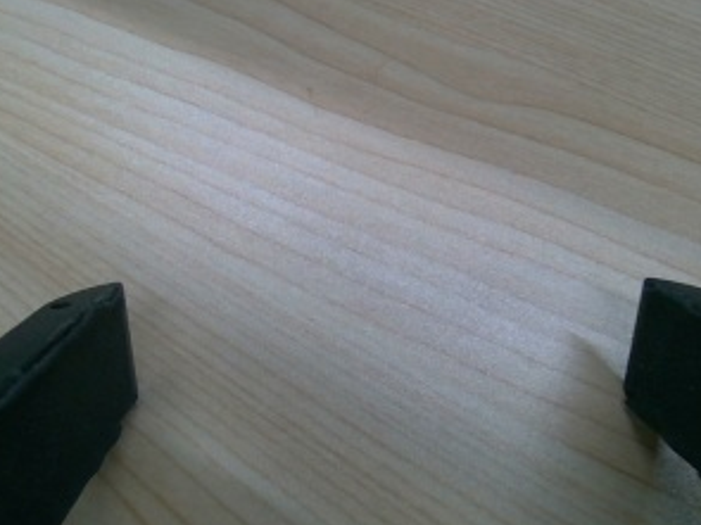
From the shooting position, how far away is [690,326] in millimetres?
73

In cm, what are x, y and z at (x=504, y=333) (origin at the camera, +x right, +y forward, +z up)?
(3.1, 10.4, -1.4)

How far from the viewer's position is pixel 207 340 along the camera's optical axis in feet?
0.331

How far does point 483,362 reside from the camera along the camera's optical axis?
0.101 meters

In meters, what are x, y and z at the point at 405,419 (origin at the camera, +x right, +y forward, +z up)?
(0.010, 0.095, -0.029)

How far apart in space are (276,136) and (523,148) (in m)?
0.060

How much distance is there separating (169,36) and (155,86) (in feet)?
0.062

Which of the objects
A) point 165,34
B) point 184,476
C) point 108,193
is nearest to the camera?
point 184,476

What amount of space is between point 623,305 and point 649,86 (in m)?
0.066

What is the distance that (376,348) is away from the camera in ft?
0.332

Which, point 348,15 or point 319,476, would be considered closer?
point 319,476

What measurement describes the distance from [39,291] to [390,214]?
0.076 meters

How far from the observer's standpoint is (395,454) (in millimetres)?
92

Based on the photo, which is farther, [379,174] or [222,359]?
[379,174]

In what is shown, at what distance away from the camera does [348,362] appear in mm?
100

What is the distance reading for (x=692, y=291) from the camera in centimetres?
7.8

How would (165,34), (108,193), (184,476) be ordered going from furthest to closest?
1. (165,34)
2. (108,193)
3. (184,476)

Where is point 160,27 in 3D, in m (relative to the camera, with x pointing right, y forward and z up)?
(-0.053, 0.141, 0.065)

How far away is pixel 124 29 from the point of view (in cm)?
14.0

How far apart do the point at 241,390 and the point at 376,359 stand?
0.026 meters

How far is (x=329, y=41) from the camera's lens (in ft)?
0.460

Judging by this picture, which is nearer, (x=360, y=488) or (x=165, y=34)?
(x=360, y=488)

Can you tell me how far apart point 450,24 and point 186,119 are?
78mm
